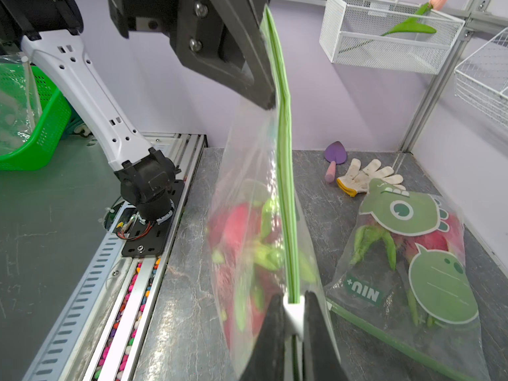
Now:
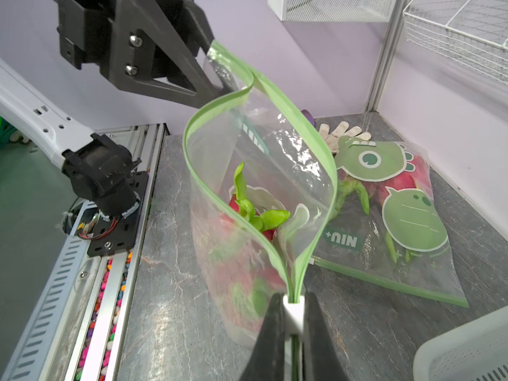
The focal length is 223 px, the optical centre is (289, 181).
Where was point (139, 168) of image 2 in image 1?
[177, 176]
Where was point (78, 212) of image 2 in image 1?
[119, 210]
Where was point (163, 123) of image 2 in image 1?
[203, 135]
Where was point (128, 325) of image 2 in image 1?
[147, 333]
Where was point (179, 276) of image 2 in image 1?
[199, 293]
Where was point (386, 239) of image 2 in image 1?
[409, 300]
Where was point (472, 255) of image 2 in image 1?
[503, 335]
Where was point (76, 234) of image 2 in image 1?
[115, 232]
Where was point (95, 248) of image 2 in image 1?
[129, 249]
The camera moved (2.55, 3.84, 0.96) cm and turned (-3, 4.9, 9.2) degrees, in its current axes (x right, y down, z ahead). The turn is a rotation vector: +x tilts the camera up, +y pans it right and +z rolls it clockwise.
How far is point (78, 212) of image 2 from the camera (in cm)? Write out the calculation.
Match in image 1: (119, 210)
Lens distortion: small
Without the rotation = (119, 210) rotated by (3, -4.9, -9.2) degrees = (95, 230)
Parallax in y = 230 - 212 = 18 px
Pixels from centre = 230 - 181 = 49 px
Depth = (focal length * move down - pixels from centre * move ahead) / parallax = (223 * 3.84 - 49 * 0.96) / 18 = (856.32 - 47.04) / 18 = 809.28 / 18 = 45.0 cm
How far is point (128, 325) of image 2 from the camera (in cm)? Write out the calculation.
Match in image 1: (147, 333)
Lens distortion: small, but non-square pixels can throw off triangulation
Estimated depth ≈ 32.7 cm
